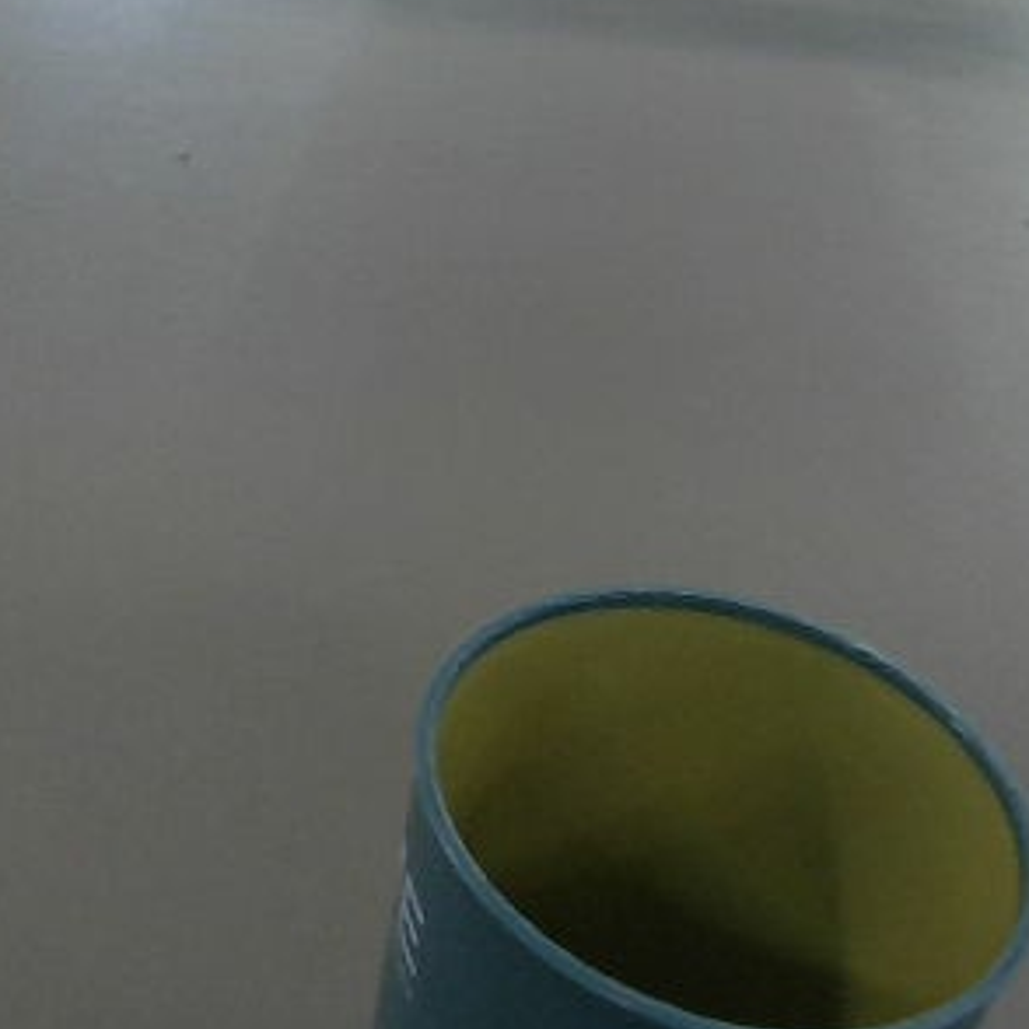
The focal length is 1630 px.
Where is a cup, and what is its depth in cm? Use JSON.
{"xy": [722, 876], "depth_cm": 25.8}
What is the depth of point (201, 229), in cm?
55.3
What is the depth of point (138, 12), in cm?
74.0
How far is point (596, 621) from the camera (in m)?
0.241
